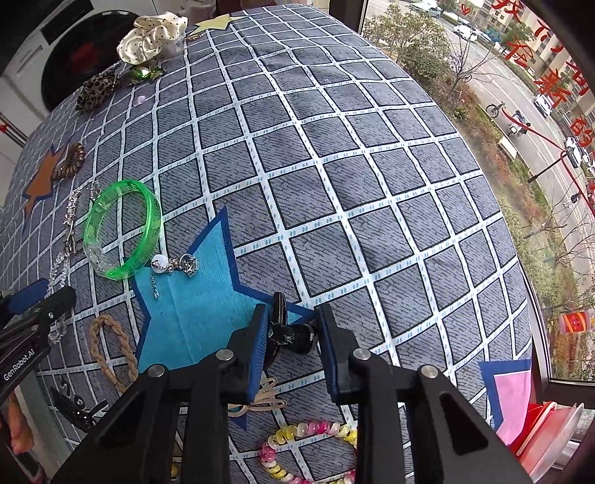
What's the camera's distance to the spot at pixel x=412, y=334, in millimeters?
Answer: Maybe 124 mm.
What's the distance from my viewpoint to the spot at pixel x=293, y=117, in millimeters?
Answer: Approximately 162 mm.
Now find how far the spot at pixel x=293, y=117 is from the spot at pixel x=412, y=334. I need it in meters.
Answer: 0.182 m or so.
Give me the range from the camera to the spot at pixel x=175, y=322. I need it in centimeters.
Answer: Looks like 12.8 cm.
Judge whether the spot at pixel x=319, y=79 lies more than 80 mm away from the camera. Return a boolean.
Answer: true
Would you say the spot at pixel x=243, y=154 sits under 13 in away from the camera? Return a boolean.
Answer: true
